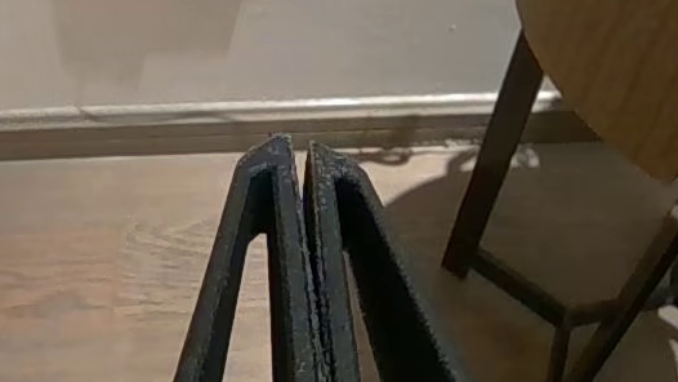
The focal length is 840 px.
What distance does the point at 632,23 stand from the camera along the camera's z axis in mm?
465

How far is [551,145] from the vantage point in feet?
3.596

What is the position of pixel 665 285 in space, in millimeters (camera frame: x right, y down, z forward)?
(346, 102, 941)

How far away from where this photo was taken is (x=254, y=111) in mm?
1006

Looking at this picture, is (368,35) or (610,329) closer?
(610,329)

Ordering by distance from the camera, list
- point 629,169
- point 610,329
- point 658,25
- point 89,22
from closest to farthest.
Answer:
point 658,25 → point 610,329 → point 89,22 → point 629,169

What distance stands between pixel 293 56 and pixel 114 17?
20.5cm

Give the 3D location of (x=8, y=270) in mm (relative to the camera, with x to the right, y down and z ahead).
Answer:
(-375, 90, 906)

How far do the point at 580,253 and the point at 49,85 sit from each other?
641 millimetres

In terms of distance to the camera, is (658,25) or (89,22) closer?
(658,25)

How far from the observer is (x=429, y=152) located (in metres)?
1.069

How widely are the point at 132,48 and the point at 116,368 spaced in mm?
348

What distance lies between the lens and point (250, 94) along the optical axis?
38.91 inches

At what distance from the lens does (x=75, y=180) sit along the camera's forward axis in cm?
99.6

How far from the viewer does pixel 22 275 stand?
2.964 feet

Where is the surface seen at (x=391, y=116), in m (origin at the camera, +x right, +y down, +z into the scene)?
(0.060, -0.090, 1.034)

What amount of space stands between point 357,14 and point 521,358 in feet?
1.323

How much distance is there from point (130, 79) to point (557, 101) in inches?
20.44

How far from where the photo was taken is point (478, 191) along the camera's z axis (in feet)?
2.752

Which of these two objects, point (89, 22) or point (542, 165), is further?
point (542, 165)

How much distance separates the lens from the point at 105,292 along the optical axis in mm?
905

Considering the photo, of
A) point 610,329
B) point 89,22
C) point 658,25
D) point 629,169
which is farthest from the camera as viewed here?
point 629,169
